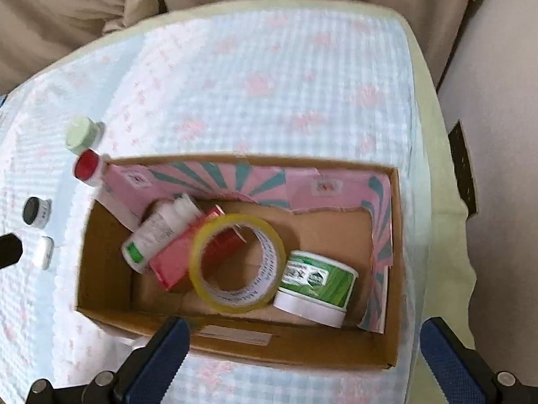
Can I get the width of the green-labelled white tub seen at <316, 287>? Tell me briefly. The green-labelled white tub seen at <316, 287>: about 64 mm.
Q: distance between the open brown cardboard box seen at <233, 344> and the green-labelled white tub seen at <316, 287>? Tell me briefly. Around 84 mm.
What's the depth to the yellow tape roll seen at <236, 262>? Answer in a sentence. The camera is 299 mm from the yellow tape roll seen at <236, 262>.
